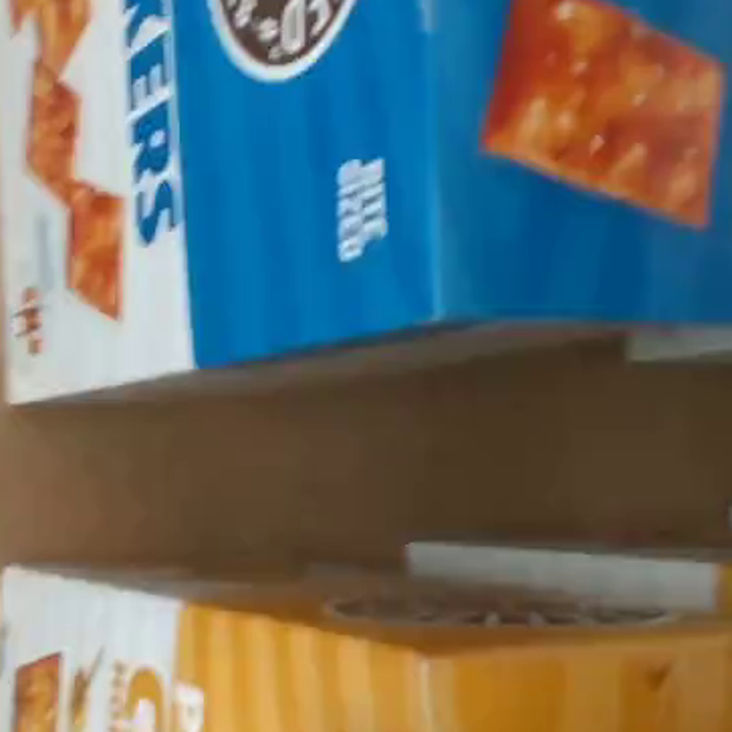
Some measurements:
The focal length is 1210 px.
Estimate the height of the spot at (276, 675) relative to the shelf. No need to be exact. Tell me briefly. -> It's 17 cm up.
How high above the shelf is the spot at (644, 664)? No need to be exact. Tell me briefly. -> Its height is 22 cm.
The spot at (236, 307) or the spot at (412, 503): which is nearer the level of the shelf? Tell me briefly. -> It's the spot at (412, 503).
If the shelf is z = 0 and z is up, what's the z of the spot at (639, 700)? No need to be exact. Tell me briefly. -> It's 22 cm up.
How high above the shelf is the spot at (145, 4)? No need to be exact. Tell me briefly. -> It's 12 cm up.
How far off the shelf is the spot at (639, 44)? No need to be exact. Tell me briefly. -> It's 22 cm up.
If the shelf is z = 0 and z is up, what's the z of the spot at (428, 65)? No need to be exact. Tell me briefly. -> It's 21 cm up.
